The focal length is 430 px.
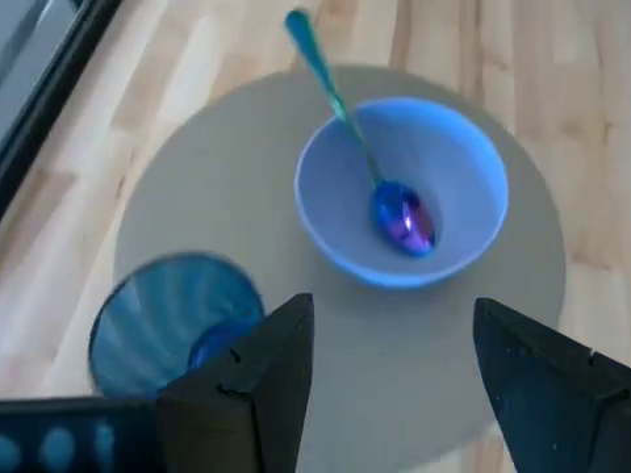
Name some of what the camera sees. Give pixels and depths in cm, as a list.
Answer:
- blue spoon [388, 214]: 33.3 cm

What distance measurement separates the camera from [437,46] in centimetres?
44.6

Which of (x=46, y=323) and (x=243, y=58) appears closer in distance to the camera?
(x=46, y=323)

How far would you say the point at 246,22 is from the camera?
1.584ft

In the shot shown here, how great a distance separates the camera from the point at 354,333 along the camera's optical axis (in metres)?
0.328

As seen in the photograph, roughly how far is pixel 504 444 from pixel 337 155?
0.244m

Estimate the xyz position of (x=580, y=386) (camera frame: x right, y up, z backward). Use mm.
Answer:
(40, -23, -60)

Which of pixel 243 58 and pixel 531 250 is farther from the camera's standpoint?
pixel 243 58

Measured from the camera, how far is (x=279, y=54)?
0.459 m

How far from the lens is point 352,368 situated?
0.317 m

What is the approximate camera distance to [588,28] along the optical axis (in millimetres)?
441

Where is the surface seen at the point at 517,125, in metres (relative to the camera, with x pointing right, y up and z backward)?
(0.196, 0.108, -0.395)

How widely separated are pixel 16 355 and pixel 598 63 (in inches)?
23.56

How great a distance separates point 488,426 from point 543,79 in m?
0.343

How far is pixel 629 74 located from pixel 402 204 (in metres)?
0.307

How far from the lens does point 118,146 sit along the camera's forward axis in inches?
16.70

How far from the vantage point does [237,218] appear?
14.92 inches
